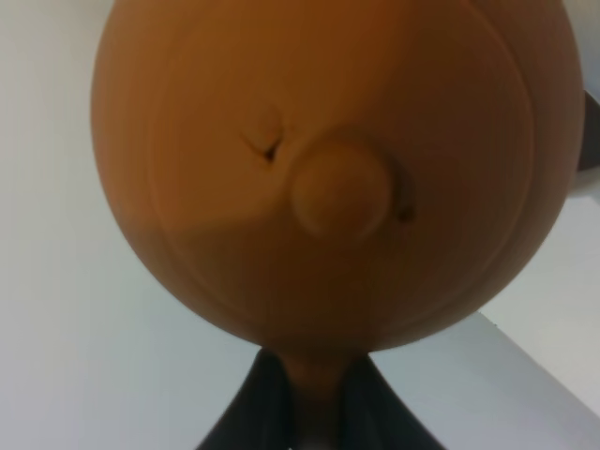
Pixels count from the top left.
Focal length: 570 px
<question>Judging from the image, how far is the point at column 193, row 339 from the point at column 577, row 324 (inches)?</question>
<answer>I get 8.3 inches.</answer>
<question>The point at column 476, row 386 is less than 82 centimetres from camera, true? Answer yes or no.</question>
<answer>Yes</answer>
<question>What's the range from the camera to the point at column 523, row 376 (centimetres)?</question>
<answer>The camera is 33.5 centimetres from the point at column 523, row 376.</answer>
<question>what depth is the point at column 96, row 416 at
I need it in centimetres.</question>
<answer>36.1 centimetres.</answer>
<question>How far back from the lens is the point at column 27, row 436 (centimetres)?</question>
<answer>It's 36.0 centimetres away.</answer>
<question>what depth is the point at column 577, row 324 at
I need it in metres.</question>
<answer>Close to 0.291 metres.</answer>
